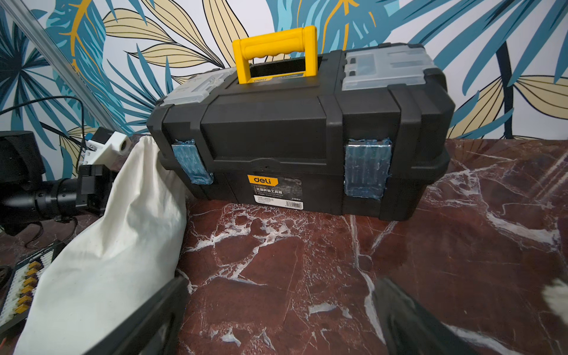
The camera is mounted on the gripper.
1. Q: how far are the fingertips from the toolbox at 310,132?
The distance separating the toolbox at 310,132 from the fingertips is 6.7 inches.
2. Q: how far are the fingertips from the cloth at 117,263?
The distance separating the cloth at 117,263 from the fingertips is 10.5 inches.
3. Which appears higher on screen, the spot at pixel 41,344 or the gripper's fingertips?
The gripper's fingertips are higher in the picture.
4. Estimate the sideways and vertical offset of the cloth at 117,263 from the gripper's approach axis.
The alignment correction needed for the cloth at 117,263 in the gripper's own frame is 8.2 inches left and 4.7 inches down.
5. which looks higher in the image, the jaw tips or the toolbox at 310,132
In the image, the toolbox at 310,132 appears higher than the jaw tips.
